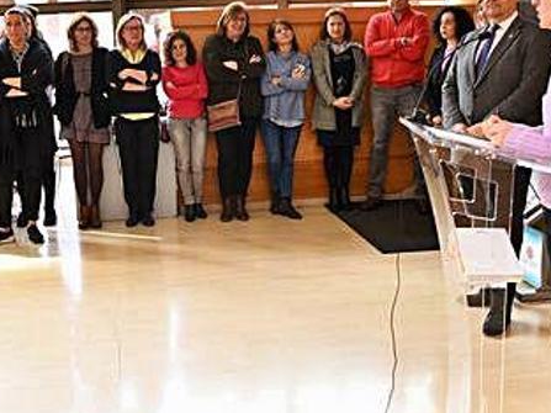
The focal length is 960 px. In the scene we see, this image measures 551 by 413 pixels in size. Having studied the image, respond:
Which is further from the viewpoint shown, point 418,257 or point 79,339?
point 418,257

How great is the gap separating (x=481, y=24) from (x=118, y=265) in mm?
2489

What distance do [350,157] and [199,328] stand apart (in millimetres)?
2957

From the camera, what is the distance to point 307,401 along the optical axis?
12.0ft

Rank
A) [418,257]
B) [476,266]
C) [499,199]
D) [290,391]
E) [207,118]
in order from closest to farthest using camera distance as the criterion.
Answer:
[476,266]
[499,199]
[290,391]
[418,257]
[207,118]

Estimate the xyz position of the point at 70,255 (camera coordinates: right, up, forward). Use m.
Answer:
(-1.26, -0.30, 5.95)

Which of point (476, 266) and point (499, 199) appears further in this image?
point (499, 199)

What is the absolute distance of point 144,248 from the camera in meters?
6.12

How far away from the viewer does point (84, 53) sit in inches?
256

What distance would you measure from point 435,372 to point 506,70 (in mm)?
1343

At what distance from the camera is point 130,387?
3833 mm

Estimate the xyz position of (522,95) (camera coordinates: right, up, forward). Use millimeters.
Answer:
(1048, 471, 4064)

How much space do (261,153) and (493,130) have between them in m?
4.88

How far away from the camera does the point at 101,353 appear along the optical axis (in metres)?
4.23

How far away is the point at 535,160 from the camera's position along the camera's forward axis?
235 cm

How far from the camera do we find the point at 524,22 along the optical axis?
4113 millimetres

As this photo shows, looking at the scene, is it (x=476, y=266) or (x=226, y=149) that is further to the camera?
(x=226, y=149)

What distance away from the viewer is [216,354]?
4174 millimetres

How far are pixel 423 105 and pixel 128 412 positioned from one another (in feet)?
10.7

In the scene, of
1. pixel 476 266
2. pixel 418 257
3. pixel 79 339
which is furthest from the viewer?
pixel 418 257

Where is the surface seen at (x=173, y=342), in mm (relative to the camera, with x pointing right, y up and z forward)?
(-461, -611, 4347)

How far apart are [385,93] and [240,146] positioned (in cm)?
112

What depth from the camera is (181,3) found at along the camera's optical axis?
27.3 ft
